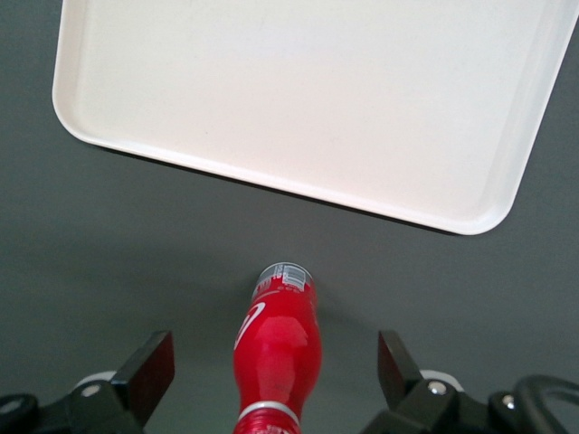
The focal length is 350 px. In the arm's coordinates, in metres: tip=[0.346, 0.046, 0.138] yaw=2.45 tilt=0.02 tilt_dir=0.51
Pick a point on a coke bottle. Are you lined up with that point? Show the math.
Coke bottle: at (276, 348)
Where the gripper would land: (284, 253)
Error right in the picture ~ -0.001 m
Error up in the picture ~ -0.021 m
Picture right, in the arm's axes = (cos(yaw), sin(yaw)) = (cos(2.45), sin(2.45)) = (-0.770, 0.638)
Picture up, in the arm's axes = (-sin(yaw), cos(yaw)) = (-0.638, -0.770)
Move = error right * picture right + error up * picture up = -0.001 * (-0.770, 0.638) + (-0.021) * (-0.638, -0.770) = (0.014, 0.016) m
Target = tip + move = (0.346, 0.046) + (0.014, 0.016) = (0.360, 0.062) m
Length of the move = sqrt(0.014**2 + 0.016**2) = 0.021 m
Lined up (within 0.02 m)? 0.021 >= 0.02, so no
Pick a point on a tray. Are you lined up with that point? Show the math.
Tray: at (298, 99)
Where the gripper would land: (284, 253)
Error right in the picture ~ 0.015 m
Error up in the picture ~ 0.128 m
Picture right, in the arm's axes = (cos(yaw), sin(yaw)) = (cos(2.45), sin(2.45)) = (-0.770, 0.638)
Picture up, in the arm's axes = (-sin(yaw), cos(yaw)) = (-0.638, -0.770)
Move = error right * picture right + error up * picture up = 0.015 * (-0.770, 0.638) + 0.128 * (-0.638, -0.770) = (-0.093, -0.089) m
Target = tip + move = (0.346, 0.046) + (-0.093, -0.089) = (0.253, -0.043) m
Length of the move = sqrt((-0.093)**2 + (-0.089)**2) = 0.129 m
Lined up (within 0.02 m)? 0.129 >= 0.02, so no
